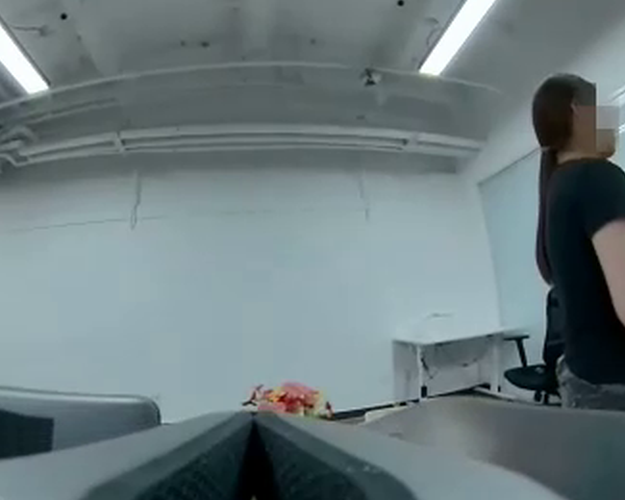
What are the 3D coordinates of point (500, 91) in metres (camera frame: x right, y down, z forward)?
(1.953, -1.599, 2.604)

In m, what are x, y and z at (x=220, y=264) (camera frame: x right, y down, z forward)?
(-0.881, 0.135, 2.683)

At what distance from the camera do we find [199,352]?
2439 mm

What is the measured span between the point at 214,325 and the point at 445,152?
3.023m

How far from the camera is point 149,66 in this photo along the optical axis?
2487 mm

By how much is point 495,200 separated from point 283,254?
234.3 cm

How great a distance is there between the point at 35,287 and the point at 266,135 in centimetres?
284.5

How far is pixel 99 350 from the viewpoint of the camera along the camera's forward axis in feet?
7.202

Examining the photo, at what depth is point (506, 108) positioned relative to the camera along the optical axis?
2.659 m

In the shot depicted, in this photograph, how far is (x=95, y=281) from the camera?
92.06 inches

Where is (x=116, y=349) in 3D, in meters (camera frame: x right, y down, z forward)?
(-1.831, 0.938, 2.246)

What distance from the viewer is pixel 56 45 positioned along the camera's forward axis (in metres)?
1.764

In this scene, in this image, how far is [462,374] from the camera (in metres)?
2.769

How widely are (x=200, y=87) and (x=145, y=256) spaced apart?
1842mm

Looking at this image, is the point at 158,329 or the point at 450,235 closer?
the point at 158,329

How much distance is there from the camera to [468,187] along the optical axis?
3.361 metres

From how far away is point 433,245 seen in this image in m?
3.194

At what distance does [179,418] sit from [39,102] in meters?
3.589

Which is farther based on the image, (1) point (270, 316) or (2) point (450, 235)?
(2) point (450, 235)

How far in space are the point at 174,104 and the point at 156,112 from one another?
0.677 feet

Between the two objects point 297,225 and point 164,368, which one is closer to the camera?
point 164,368
